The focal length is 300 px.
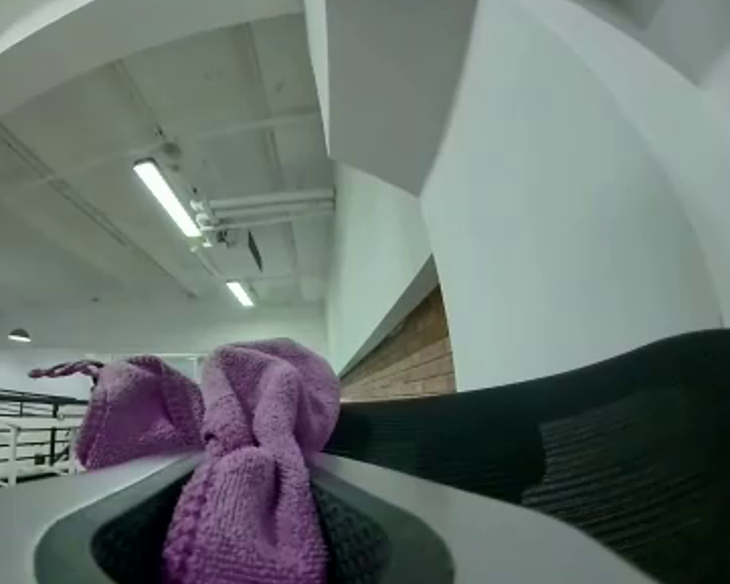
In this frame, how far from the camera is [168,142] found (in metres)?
1.822

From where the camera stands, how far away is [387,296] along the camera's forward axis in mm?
1229

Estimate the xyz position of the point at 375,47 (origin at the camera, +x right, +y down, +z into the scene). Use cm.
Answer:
(3.9, -35.7, 40.1)

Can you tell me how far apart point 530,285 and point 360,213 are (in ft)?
4.555

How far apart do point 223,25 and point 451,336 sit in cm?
104.5

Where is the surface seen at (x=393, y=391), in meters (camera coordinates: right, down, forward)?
(0.173, 0.543, 1.705)

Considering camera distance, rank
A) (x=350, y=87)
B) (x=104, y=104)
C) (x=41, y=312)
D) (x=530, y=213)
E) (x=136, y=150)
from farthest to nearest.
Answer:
(x=41, y=312), (x=136, y=150), (x=104, y=104), (x=350, y=87), (x=530, y=213)

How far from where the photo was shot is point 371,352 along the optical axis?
7.488 ft

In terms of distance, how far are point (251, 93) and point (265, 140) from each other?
45.6 centimetres

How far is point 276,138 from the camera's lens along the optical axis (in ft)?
7.499

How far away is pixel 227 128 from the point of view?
2.064 metres

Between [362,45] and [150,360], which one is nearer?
[150,360]

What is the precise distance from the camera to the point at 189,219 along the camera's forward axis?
258.3cm

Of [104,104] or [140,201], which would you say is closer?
[104,104]

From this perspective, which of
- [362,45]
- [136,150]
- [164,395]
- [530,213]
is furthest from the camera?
[136,150]

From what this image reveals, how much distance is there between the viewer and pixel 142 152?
1.907m

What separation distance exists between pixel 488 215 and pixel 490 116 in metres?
0.120

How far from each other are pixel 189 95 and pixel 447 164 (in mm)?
2234

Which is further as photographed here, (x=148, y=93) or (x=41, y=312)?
(x=41, y=312)

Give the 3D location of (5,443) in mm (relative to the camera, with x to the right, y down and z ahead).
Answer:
(-3422, 1586, 1414)

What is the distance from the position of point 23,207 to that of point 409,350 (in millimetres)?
4223

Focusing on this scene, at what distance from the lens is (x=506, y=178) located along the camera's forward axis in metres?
0.353

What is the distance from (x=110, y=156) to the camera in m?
1.924
